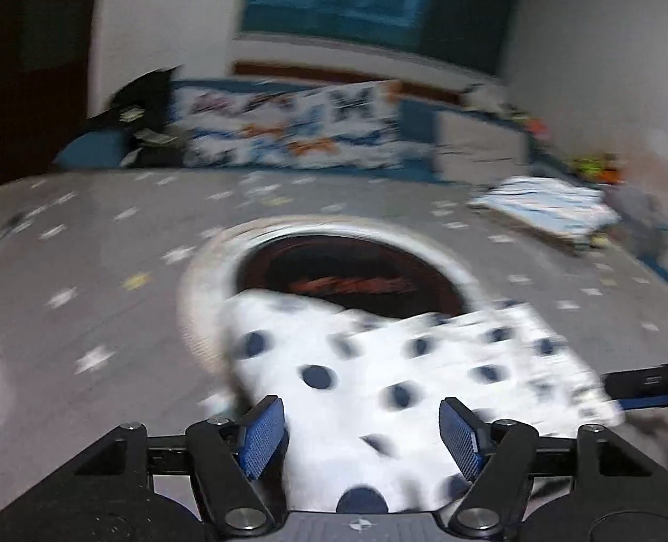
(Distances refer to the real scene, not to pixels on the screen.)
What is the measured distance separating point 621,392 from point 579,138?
2.52 m

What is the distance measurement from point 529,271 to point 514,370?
0.893 ft

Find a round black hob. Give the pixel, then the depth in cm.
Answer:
(348, 269), 41.5 cm

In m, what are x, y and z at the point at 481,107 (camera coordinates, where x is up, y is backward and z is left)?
(1.029, -2.214, -0.882)

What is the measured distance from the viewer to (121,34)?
161.0 centimetres

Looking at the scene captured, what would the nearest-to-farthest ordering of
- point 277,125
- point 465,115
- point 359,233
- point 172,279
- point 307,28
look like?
point 172,279 < point 359,233 < point 277,125 < point 465,115 < point 307,28

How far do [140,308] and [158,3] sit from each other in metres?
2.05

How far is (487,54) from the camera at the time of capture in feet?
8.93

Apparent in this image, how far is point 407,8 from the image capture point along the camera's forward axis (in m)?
2.48

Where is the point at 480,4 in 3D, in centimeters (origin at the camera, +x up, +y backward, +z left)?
(213.3, -248.7, -108.1)

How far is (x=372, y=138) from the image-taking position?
195.7 centimetres

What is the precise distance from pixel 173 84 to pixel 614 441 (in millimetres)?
2093

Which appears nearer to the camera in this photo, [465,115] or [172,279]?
[172,279]

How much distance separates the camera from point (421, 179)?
1929 millimetres

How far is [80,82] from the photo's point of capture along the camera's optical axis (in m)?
1.71

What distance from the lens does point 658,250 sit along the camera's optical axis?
1.51 meters

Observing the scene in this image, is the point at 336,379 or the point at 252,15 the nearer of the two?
the point at 336,379

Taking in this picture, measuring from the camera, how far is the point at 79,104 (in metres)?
1.77
